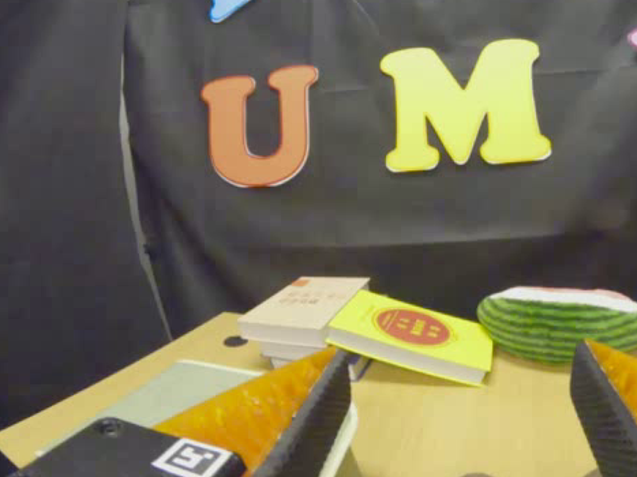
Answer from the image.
When you look at this picture and think about how far things are from the camera, which would you say is nearer, the tabletop located at (445,439) or the watermelon cushion located at (565,322)? Answer: the tabletop
Distance, pixel (153,329) to pixel (284,229) in inches? Answer: roughly 25.8 in
Find the depth of pixel (463,432). Measure in inches. Answer: roughly 20.0 in
If you measured straight from pixel (490,190) to the watermelon cushion located at (565,322) with a ruler, what would you get in inches? Answer: roughly 15.3 in
Give an estimate of the distance between pixel (610,102) and the tabletop located at (445,439). Measure in inches. Answer: roughly 30.8 in
How far does the camera sit from pixel (610,102) in inches? Answer: roughly 28.3 in
Of pixel (126,184) and pixel (284,229), which has the smaller depth? Answer: pixel (284,229)
I need the actual distance from pixel (463,432) to pixel (126,184), not the on-screen one. Measure in inches. Answer: roughly 48.2 in
